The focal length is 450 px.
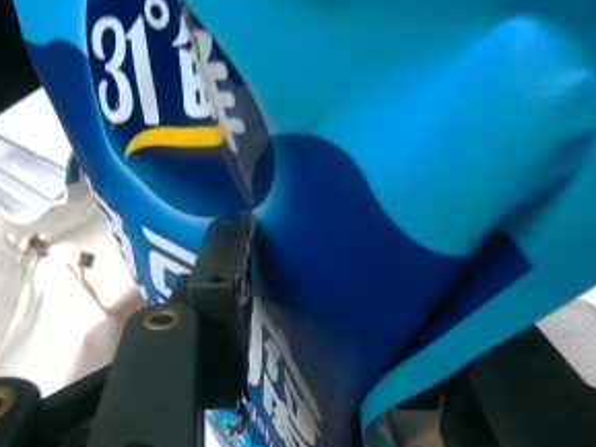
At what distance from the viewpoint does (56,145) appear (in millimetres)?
480

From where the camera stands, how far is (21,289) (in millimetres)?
226

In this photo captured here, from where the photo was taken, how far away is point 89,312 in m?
0.221

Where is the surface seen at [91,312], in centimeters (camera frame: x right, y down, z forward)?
(-10.6, 4.6, 22.1)

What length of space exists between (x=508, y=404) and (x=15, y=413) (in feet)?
0.197

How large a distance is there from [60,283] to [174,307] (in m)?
0.196

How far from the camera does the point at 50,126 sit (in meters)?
0.512

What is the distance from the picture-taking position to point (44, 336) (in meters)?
0.227

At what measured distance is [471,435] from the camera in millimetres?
64

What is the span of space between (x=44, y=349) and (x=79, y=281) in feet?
0.129

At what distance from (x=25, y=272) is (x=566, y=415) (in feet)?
0.831

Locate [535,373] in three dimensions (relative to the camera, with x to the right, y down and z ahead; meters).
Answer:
(0.031, 0.020, 0.061)

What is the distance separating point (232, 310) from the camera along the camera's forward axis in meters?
0.072

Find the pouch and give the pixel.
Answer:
[399, 190]

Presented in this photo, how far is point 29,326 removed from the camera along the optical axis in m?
0.226
